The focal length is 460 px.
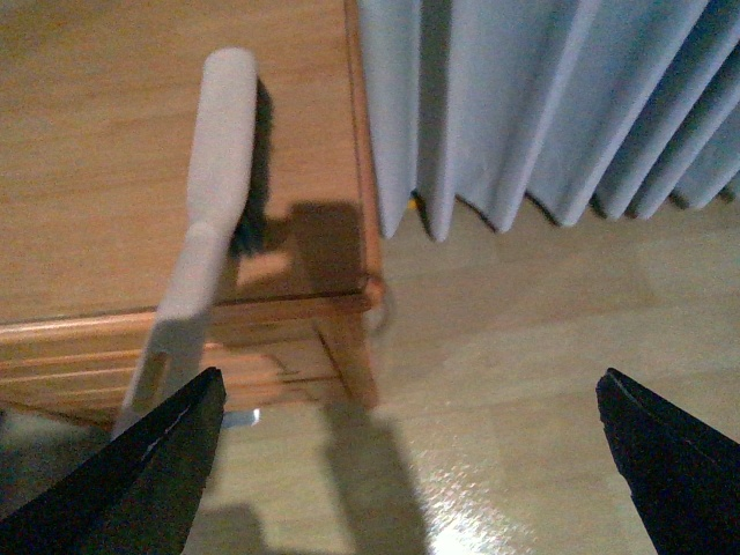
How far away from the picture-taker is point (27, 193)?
33.0 centimetres

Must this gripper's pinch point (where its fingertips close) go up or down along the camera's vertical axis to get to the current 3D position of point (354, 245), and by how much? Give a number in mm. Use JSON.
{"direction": "up", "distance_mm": 45}

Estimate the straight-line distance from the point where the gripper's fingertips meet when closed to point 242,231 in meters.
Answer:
0.22

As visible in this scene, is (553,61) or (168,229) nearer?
(168,229)

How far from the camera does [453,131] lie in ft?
1.95

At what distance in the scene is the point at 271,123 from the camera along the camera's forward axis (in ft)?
1.08

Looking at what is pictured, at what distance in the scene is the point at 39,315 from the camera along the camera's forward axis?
289 millimetres

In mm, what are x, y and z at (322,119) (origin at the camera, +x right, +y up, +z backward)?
(-34, 116, -326)

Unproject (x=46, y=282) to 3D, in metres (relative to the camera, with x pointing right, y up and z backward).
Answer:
(-0.212, 0.000, -0.298)

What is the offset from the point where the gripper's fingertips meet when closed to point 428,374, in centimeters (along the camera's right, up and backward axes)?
(7.7, -11.2, -57.6)

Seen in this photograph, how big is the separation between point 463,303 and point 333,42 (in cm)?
45.6

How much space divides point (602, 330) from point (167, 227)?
24.75 inches

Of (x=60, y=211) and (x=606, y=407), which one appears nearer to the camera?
(x=606, y=407)

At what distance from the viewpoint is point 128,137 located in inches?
13.37

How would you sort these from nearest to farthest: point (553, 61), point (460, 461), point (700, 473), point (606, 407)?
point (700, 473)
point (606, 407)
point (553, 61)
point (460, 461)

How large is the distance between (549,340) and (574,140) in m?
0.29

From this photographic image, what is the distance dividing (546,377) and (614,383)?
2.023 feet

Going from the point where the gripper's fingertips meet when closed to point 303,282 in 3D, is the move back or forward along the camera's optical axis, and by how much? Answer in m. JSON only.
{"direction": "forward", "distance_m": 0.178}

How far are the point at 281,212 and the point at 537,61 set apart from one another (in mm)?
403

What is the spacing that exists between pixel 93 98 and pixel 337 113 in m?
0.20

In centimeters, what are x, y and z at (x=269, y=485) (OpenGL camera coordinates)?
(-13.9, -28.1, -63.6)

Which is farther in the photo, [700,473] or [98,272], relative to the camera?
[98,272]

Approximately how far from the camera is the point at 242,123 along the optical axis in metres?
0.31

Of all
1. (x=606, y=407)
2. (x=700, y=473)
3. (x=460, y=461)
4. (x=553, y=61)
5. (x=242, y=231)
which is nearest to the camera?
(x=700, y=473)

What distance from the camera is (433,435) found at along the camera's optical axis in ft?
2.13

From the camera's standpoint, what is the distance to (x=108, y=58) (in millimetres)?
377

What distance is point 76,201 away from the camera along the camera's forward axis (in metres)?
0.32
